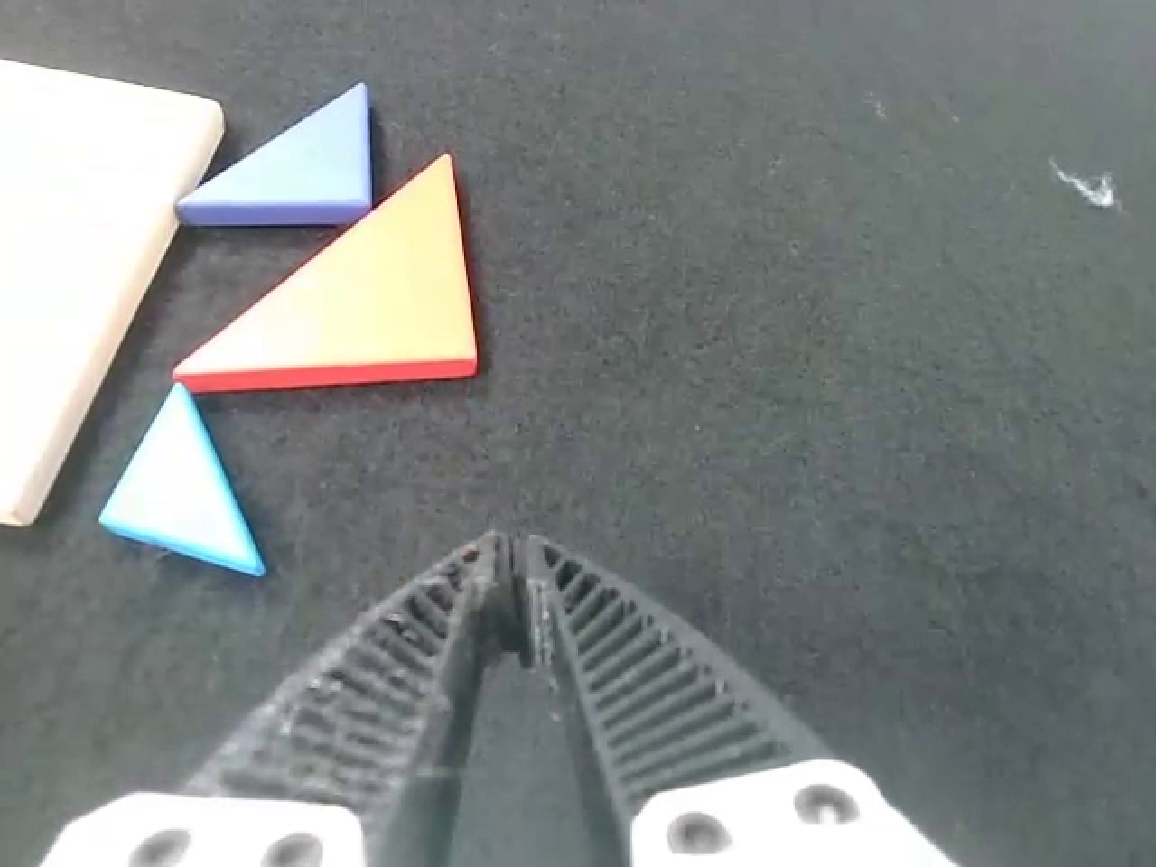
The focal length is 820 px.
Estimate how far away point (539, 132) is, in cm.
23.6
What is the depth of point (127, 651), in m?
0.160
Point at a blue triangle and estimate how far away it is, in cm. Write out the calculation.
Location: (307, 179)
Edge pixels: (266, 142), (318, 223)
Apparent size = √((318 - 266)² + (223 - 142)²) = 96 px
Actual size ≈ 2.5 cm
Depth = focal length · actual size / apparent size = 820 · 2.5 / 96 = 21.4 cm
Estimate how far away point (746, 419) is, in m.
0.203
